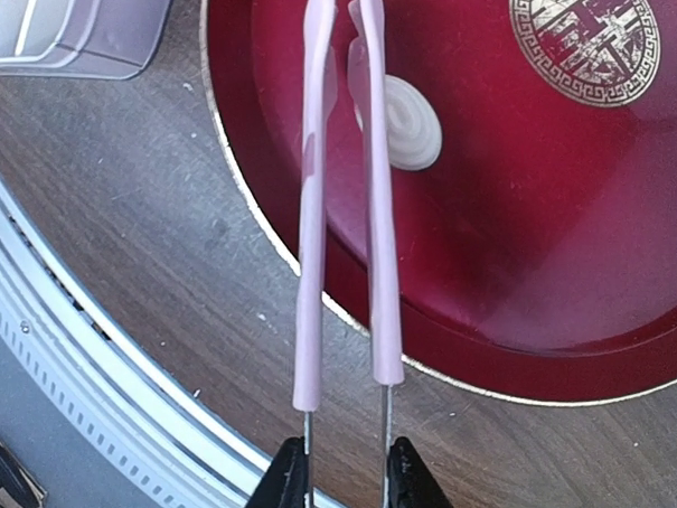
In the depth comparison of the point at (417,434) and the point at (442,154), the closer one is the point at (442,154).
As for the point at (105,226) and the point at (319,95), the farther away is the point at (105,226).
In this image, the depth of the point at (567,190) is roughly 0.128 m.
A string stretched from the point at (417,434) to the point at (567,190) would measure 0.130 m.
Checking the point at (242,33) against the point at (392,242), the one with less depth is the point at (392,242).
